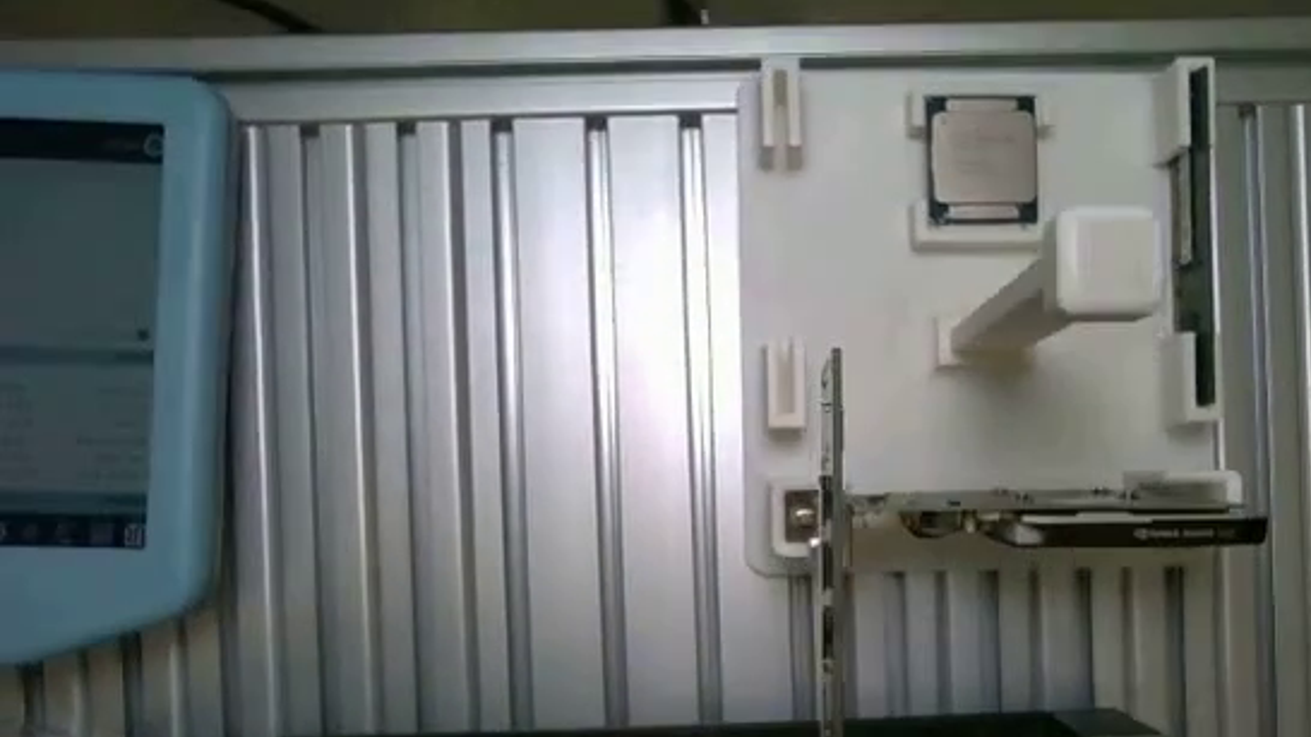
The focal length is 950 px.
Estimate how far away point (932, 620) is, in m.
0.401
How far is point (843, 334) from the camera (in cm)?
39.1
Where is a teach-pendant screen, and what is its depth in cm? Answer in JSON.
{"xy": [94, 349], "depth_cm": 35.8}
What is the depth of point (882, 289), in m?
0.390
